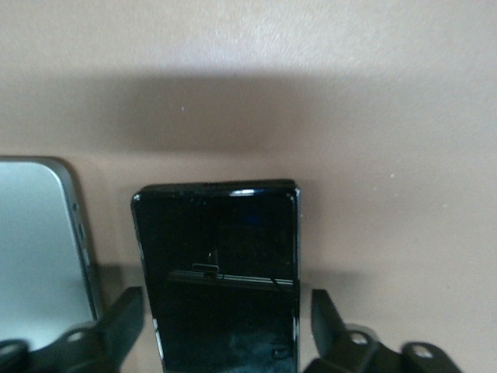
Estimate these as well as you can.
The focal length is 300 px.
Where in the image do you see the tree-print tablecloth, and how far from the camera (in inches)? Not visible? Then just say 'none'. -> none
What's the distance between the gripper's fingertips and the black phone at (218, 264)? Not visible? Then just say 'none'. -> 1.6 inches in a straight line.
